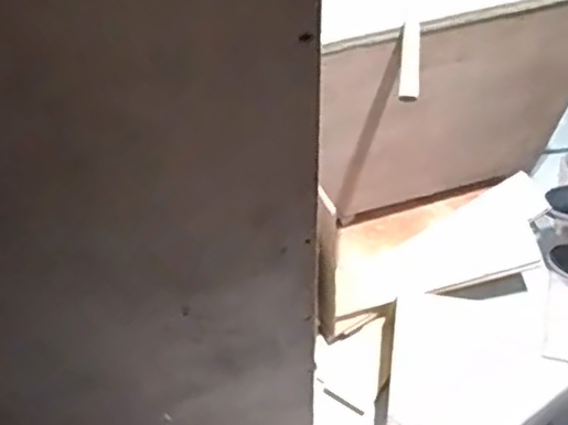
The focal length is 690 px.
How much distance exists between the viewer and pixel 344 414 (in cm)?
159.5

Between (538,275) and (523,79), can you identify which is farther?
(538,275)

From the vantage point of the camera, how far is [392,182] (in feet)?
5.268

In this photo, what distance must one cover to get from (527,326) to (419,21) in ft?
2.875

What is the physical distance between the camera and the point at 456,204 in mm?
1796

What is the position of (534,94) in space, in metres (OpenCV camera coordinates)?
(0.535, -0.251, 1.469)

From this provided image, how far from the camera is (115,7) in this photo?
36.1 cm

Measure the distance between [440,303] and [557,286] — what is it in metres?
0.300

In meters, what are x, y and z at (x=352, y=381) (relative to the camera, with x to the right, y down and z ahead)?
(0.169, 0.415, 1.650)

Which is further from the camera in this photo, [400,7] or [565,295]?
[565,295]

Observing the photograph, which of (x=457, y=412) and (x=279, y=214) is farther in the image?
(x=457, y=412)

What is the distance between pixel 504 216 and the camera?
5.503ft

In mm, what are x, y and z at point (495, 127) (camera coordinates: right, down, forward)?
(474, -189, 1536)

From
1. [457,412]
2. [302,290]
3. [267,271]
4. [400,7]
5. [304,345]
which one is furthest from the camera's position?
[457,412]

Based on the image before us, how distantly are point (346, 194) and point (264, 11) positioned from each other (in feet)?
3.954

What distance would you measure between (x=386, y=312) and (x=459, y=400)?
10.61 inches

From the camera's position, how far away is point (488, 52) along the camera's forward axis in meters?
1.300

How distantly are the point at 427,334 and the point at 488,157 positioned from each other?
1.469 feet

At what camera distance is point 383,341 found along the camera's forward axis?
62.26 inches

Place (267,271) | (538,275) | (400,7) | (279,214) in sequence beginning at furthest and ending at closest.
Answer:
(538,275)
(400,7)
(267,271)
(279,214)

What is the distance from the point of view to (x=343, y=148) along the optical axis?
1.436 m

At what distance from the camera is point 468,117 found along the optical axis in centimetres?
147.2

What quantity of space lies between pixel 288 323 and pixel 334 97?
591mm
